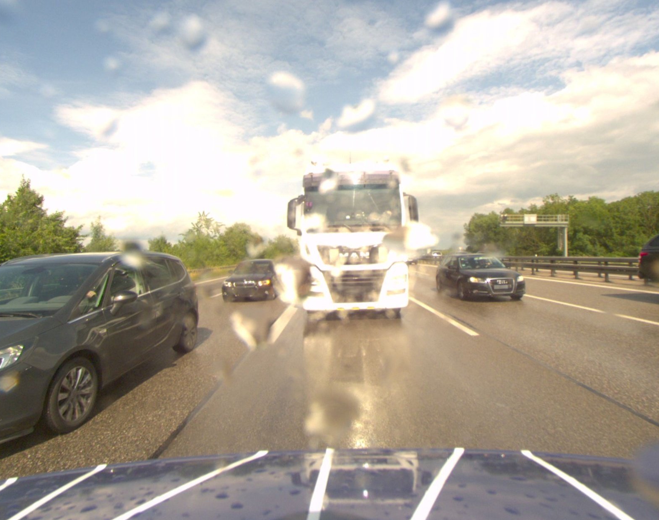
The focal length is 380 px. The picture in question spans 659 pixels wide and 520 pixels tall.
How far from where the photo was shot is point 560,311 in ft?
31.1

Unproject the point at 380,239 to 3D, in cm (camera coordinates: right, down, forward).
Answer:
(120, -49, 893)

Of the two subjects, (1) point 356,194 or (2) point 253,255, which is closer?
(1) point 356,194

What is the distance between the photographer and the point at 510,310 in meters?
9.98

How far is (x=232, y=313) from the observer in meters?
11.1

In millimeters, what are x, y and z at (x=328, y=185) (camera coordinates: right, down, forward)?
(-23, -1683, 8557)

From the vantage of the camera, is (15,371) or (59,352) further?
(59,352)

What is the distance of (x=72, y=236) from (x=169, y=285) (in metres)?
21.3

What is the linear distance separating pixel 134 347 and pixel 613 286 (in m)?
16.8

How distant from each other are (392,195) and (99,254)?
18559 millimetres

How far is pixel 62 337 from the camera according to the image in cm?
348

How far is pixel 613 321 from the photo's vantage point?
803 centimetres

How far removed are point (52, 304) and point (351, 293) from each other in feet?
17.7

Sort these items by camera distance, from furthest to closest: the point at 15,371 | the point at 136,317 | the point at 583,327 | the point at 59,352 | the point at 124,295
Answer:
the point at 583,327
the point at 124,295
the point at 136,317
the point at 59,352
the point at 15,371

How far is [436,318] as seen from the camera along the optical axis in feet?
29.7

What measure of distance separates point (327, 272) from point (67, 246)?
62.1 ft

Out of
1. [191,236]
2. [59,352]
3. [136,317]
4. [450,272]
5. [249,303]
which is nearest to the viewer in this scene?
[59,352]

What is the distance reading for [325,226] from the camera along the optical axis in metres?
9.66

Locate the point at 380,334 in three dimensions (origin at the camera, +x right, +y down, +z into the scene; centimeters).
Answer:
(104, 150, 776)

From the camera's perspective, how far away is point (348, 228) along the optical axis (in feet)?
34.9

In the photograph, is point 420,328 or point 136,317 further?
point 420,328

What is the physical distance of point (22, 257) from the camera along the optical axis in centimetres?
1902

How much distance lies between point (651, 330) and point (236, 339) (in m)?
7.90
